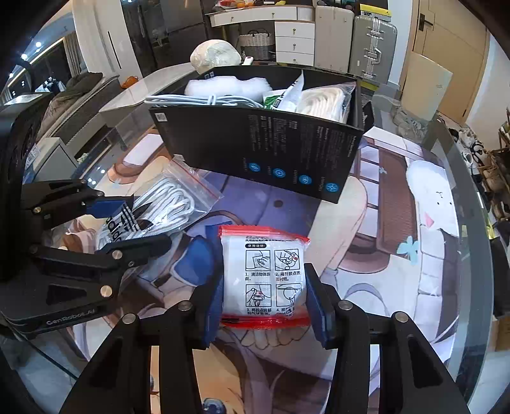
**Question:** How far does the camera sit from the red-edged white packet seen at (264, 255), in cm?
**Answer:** 11.0 cm

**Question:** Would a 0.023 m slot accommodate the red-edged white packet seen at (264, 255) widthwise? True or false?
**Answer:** false

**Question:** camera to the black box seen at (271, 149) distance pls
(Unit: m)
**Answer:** 0.133 m

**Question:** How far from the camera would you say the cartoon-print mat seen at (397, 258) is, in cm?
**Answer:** 12.6 cm

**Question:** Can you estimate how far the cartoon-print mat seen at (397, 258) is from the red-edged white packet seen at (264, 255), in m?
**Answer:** 0.107 m

